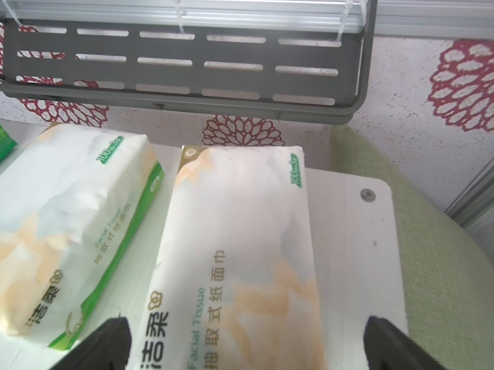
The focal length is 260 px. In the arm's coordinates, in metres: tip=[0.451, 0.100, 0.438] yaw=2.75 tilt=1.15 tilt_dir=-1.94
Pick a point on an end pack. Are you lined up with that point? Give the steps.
End pack: pixel (239, 262)
Spot straight below the gripper: (249, 344)
Offset right in the image ≈ -0.005 m
Offset up in the image ≈ 0.033 m
Image right, in the arm's axes = (cos(yaw), sin(yaw)) = (cos(2.75), sin(2.75)) = (-0.924, 0.382)
Image up, in the arm's axes = (-sin(yaw), cos(yaw)) = (-0.382, -0.924)
Move = offset right × image right + offset up × image up = -0.005 × (-0.924, 0.382) + 0.033 × (-0.382, -0.924) = (-0.008, -0.032) m
Goal = tip + move = (0.451, 0.100) + (-0.008, -0.032) = (0.443, 0.068) m
Distance to move = √((-0.008)² + (-0.032)²) = 0.033 m
Lined up (within 0.02 m)? 0.033 ≥ 0.02, so no
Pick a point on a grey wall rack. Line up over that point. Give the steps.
Grey wall rack: pixel (161, 65)
Spot straight below the gripper: (249, 344)
Offset right in the image ≈ -0.115 m
Offset up in the image ≈ 0.303 m
Image right, in the arm's axes = (cos(yaw), sin(yaw)) = (cos(2.75), sin(2.75)) = (-0.924, 0.382)
Image up, in the arm's axes = (-sin(yaw), cos(yaw)) = (-0.382, -0.924)
Move = offset right × image right + offset up × image up = -0.115 × (-0.924, 0.382) + 0.303 × (-0.382, -0.924) = (-0.009, -0.324) m
Goal = tip + move = (0.451, 0.100) + (-0.009, -0.324) = (0.442, -0.224) m
Distance to move = √((-0.009)² + (-0.324)²) = 0.324 m
Lined up before moving (within 0.02 m)? 0.324 ≥ 0.02, so no
